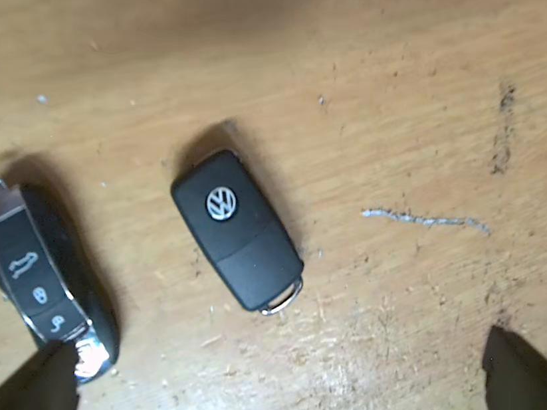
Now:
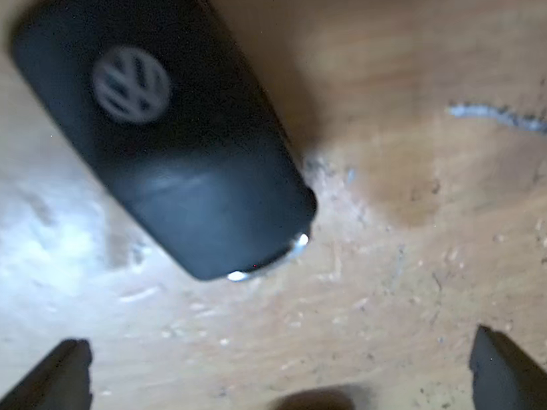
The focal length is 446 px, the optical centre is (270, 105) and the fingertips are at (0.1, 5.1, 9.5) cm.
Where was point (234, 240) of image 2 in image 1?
[266, 282]
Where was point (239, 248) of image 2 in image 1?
[268, 287]
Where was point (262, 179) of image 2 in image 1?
[276, 245]
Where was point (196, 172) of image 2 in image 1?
[247, 243]
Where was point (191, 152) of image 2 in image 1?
[245, 232]
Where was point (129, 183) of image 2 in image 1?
[216, 251]
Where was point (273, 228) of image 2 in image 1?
[285, 274]
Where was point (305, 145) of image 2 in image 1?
[295, 238]
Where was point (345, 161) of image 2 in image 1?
[316, 245]
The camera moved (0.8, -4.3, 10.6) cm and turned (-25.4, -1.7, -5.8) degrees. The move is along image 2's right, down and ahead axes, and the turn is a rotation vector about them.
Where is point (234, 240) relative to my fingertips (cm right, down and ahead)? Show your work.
In image 1: (266, 282)
Lens distortion: small, but non-square pixels can throw off triangulation
Estimated depth ~ 8.9 cm
Right of the camera ~ -0.7 cm
Down from the camera ~ 2.5 cm
From the fingertips = (right, down, depth) - fingertips = (-0.7, 2.5, 8.9) - (0.1, 5.1, 9.5) = (-0.8, -2.6, -0.6) cm
Between the fingers? no
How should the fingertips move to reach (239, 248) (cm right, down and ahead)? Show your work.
In image 1: (268, 287)
Lens distortion: small
Corrected for the turn = (268, 287) rotated by (25.4, 1.7, 5.8) degrees = (274, 80)
Parallax in y = 80 - 248 = -168 px
Pixels from centre = 80 - 105 = -25 px
Depth = (focal length * move down - pixels from centre * move ahead) / parallax = (446 * (-4.3) - (-25) * 10.6) / (-168) = (-1917.8 - (-265)) / (-168) = -1652.8 / (-168) = 9.8 cm
Right of the camera ~ -0.7 cm
Down from the camera ~ 2.9 cm
From the fingertips = (right, down, depth) - fingertips = (-0.7, 2.9, 9.8) - (0.1, 5.1, 9.5) = (-0.8, -2.2, 0.3) cm
Between the fingers? maybe
